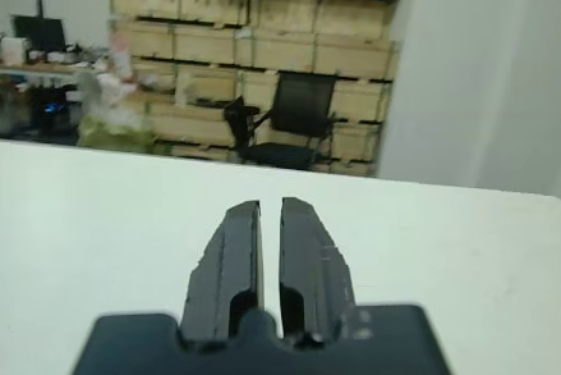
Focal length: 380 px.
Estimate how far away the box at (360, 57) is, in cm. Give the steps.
Real span: about 44.4 cm
Opposite edges: (315, 52), (388, 61)
Apparent span = sqrt((388 - 315)^2 + (61 - 52)^2) = 74 px
Depth = focal length * real span / apparent span = 380 * 44.4 / 74 = 228.0 cm
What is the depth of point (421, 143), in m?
2.276
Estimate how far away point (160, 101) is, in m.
2.450
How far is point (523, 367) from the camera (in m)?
0.243
